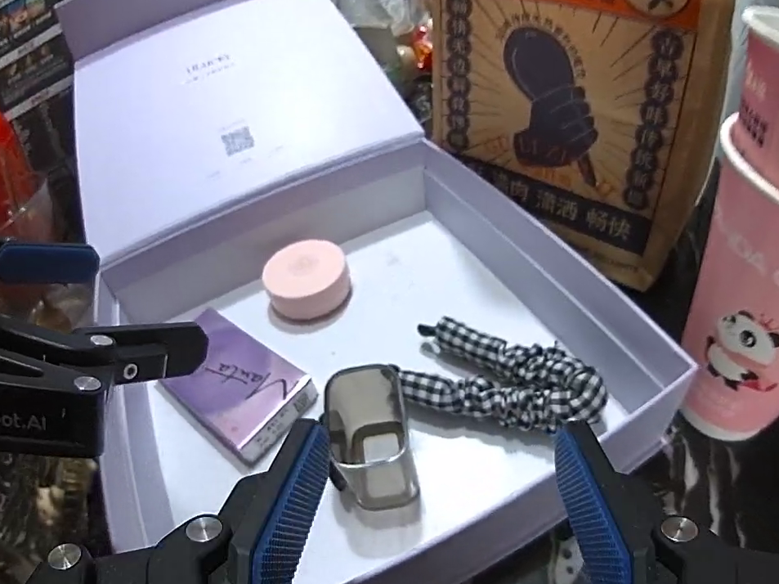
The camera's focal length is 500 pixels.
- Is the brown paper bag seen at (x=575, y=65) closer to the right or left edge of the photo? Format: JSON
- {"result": "right"}
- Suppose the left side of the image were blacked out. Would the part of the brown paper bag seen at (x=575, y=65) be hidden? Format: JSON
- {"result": "no"}
